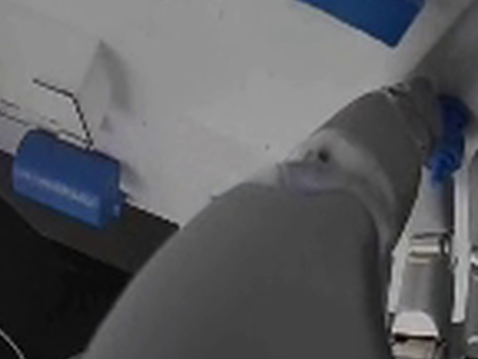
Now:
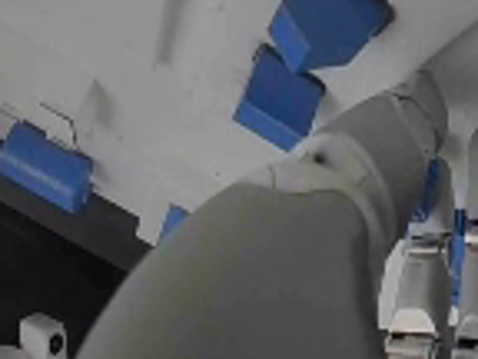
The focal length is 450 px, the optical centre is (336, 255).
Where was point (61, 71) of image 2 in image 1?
[56, 36]
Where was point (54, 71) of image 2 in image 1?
[48, 37]
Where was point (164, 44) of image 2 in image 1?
out of view
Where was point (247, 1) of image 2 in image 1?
out of view
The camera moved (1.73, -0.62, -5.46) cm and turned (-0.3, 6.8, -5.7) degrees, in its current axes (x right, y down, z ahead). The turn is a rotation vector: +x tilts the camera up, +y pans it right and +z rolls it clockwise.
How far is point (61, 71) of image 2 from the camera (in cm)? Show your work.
In image 1: (56, 36)
Lens distortion: too large to triangulate
Depth by eye: about 17.6 cm
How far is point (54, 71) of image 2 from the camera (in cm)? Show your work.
In image 1: (48, 37)
Lens distortion: too large to triangulate
Depth by eye: about 17.5 cm
